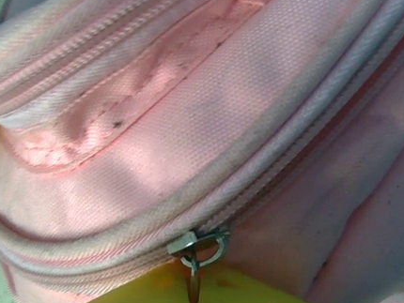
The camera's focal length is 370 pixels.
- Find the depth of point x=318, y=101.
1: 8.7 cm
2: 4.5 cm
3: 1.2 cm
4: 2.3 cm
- 1
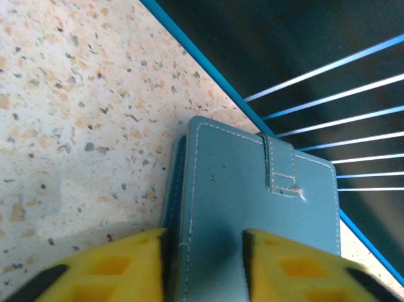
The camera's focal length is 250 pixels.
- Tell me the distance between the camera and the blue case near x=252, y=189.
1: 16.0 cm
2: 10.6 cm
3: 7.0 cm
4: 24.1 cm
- 2
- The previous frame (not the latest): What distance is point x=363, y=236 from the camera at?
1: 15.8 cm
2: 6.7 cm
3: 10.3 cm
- 3
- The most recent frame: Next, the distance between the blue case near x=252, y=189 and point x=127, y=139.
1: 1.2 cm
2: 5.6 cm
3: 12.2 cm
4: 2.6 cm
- 2
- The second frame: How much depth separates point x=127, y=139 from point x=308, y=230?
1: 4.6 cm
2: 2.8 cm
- 2
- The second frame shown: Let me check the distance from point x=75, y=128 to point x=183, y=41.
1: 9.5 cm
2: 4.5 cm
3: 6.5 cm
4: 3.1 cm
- 3
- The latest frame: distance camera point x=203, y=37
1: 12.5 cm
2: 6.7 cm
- 1
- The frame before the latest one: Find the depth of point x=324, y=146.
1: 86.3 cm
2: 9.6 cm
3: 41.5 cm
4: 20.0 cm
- 2
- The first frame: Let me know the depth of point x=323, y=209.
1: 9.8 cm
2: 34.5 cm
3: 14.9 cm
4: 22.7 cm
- 1
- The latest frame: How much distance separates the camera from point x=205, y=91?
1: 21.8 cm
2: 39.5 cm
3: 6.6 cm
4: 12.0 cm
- 4
